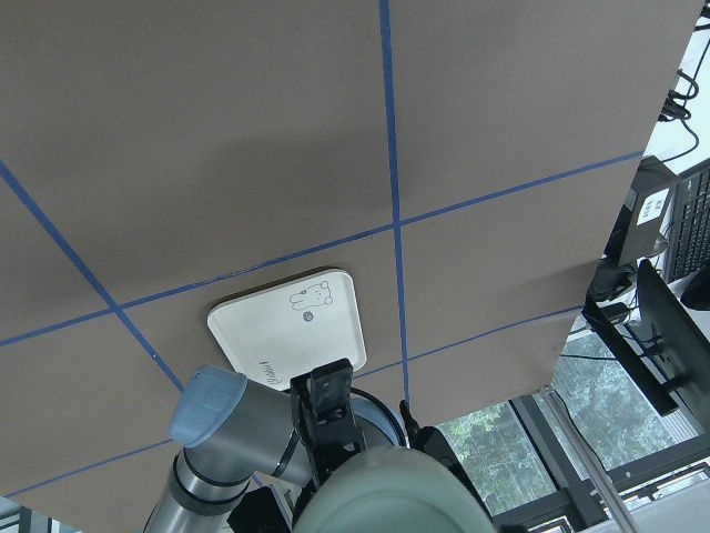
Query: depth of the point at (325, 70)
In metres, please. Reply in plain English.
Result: The point at (325, 70) is at a depth of 0.52 metres.
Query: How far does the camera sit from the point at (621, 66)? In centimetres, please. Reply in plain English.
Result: In camera coordinates, the point at (621, 66) has a depth of 64 centimetres.
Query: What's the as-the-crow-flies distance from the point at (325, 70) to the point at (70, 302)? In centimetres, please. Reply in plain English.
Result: The point at (70, 302) lies at a distance from the point at (325, 70) of about 43 centimetres.
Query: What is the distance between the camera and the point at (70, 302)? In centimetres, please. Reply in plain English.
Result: The point at (70, 302) appears at a camera distance of 65 centimetres.
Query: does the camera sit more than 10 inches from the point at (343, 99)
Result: Yep.
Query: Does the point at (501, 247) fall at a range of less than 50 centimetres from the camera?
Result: Nope.
